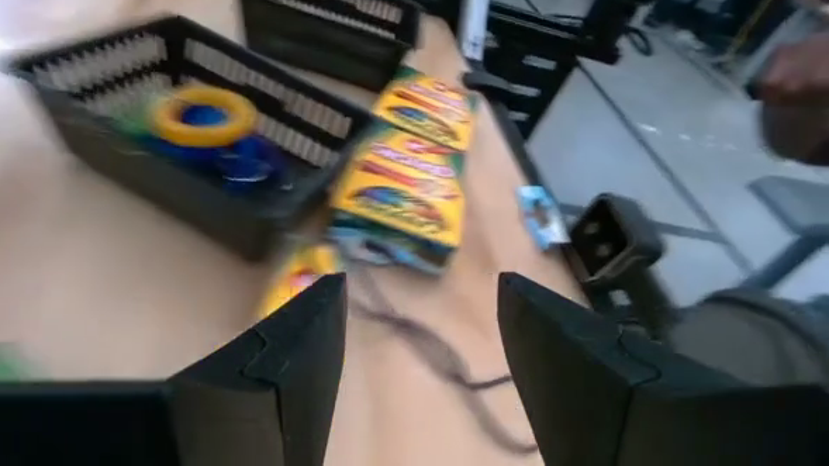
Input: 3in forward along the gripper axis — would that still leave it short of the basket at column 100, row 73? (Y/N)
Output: Y
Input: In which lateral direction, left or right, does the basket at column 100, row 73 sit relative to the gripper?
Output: left
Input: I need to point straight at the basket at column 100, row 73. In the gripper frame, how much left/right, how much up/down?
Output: left by 6.7in; up by 1.7in
